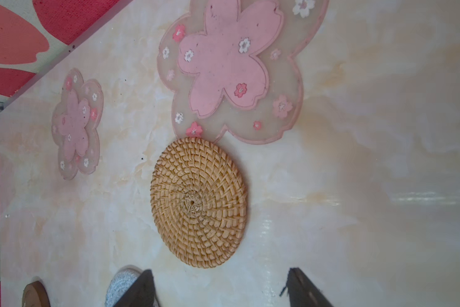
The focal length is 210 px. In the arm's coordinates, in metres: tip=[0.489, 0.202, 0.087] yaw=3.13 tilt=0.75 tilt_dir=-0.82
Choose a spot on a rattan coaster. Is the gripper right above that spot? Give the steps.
Rattan coaster: pixel (197, 184)
Going straight down, the gripper lands at: (269, 238)
Offset right in the image ≈ -0.062 m
Offset up in the image ≈ 0.035 m
Image right, in the arm's axes = (cos(yaw), sin(yaw)) = (cos(3.13), sin(3.13)) = (-1.000, 0.012)
Image up, in the arm's axes = (-sin(yaw), cos(yaw)) = (-0.012, -1.000)
Move = offset right · image right + offset up · image up = -0.062 · (-1.000, 0.012) + 0.035 · (-0.012, -1.000) = (0.062, -0.036) m
Target = tip + move = (0.489, 0.202) + (0.062, -0.036) = (0.551, 0.166) m
Length of the move = √(0.062² + (-0.036)²) = 0.072 m
Lined up (within 0.02 m)? 0.072 ≥ 0.02, so no
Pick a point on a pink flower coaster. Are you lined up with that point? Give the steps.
Pink flower coaster: pixel (78, 111)
Going straight down, the gripper lands at: (269, 238)
Offset right in the image ≈ -0.284 m
Offset up in the image ≈ 0.131 m
Image right, in the arm's axes = (cos(yaw), sin(yaw)) = (cos(3.13), sin(3.13)) = (-1.000, 0.012)
Image up, in the arm's axes = (-sin(yaw), cos(yaw)) = (-0.012, -1.000)
Move = offset right · image right + offset up · image up = -0.284 · (-1.000, 0.012) + 0.131 · (-0.012, -1.000) = (0.282, -0.134) m
Target = tip + move = (0.489, 0.202) + (0.282, -0.134) = (0.771, 0.068) m
Length of the move = √(0.282² + (-0.134)²) = 0.312 m
Lined up (within 0.02 m)? 0.312 ≥ 0.02, so no
